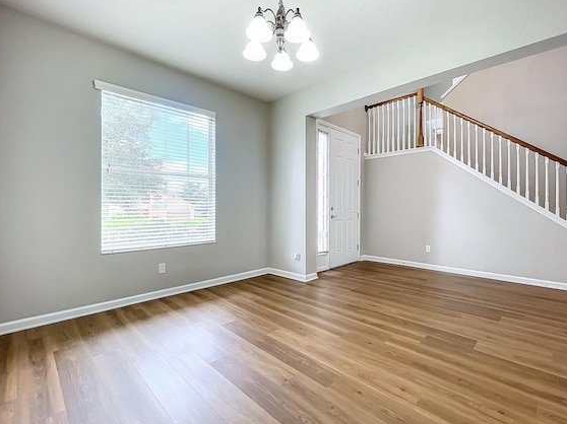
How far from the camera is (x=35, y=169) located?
8.54 feet

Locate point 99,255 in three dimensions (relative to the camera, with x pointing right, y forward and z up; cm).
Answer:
(-189, 294, -44)

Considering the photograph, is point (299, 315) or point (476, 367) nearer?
point (476, 367)

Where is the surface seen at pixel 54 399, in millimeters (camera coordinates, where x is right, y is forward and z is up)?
(-1279, 1632, -1050)

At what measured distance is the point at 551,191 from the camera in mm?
4006

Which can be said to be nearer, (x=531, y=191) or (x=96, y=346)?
(x=96, y=346)

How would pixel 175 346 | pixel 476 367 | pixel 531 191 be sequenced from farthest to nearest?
pixel 531 191, pixel 175 346, pixel 476 367

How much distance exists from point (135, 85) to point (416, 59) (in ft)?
10.1

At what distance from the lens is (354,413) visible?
1410mm

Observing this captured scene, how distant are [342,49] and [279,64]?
115 cm

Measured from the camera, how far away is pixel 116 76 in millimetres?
3020

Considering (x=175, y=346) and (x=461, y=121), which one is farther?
(x=461, y=121)

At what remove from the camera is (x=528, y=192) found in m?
3.78

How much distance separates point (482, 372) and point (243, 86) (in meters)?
4.04

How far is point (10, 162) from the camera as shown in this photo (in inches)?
98.5

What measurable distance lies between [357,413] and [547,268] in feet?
12.5

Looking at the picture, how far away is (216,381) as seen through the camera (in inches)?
68.0

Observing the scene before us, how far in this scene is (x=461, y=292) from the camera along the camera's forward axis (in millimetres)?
3314

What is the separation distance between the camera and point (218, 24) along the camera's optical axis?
254 cm

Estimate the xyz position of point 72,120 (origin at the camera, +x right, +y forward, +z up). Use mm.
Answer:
(-2048, 2763, 904)

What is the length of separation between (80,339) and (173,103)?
2627 mm

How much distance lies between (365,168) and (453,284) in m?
2.79

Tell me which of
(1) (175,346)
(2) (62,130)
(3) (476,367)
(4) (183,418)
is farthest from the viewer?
(2) (62,130)
